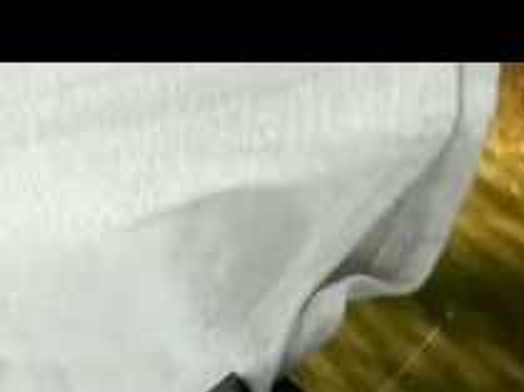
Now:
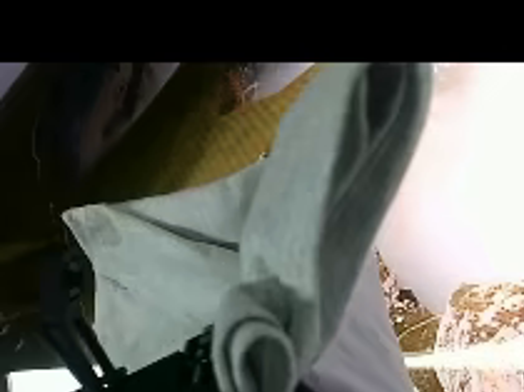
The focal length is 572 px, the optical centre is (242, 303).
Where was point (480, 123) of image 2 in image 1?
out of view
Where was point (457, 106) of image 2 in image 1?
out of view
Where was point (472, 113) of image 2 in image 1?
out of view
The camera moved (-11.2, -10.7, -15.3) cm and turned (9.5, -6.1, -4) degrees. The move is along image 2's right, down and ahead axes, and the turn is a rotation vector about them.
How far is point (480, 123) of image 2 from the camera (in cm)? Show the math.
Match in image 1: out of view, so can't triangulate
Depth by eye ≈ 38.2 cm
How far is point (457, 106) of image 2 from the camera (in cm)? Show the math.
Match in image 1: out of view, so can't triangulate
Depth by eye ≈ 39.1 cm
